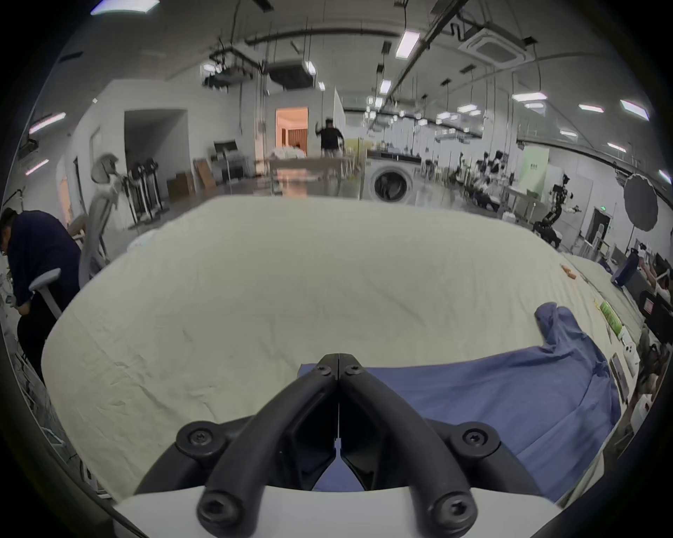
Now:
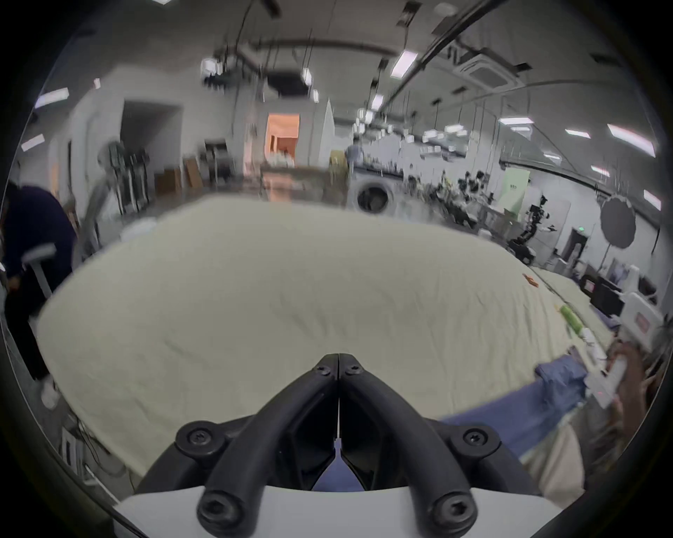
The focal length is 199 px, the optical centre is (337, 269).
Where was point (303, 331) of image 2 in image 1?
[290, 375]
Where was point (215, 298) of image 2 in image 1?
[191, 326]
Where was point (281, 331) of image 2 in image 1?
[261, 374]
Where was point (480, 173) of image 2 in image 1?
[498, 153]
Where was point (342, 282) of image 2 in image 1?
[348, 297]
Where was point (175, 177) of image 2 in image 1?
[187, 181]
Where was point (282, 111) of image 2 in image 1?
[289, 105]
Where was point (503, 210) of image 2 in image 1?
[525, 191]
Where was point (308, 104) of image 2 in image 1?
[315, 95]
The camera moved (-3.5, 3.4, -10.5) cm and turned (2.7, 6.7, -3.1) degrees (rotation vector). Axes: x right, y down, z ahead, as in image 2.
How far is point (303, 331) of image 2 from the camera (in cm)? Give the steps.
Same point in image 1: (290, 375)
Lens distortion: too large to triangulate
Estimated depth ≈ 30.6 cm
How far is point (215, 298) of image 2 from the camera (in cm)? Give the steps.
Same point in image 1: (191, 326)
Lens distortion: too large to triangulate
Estimated depth ≈ 32.3 cm
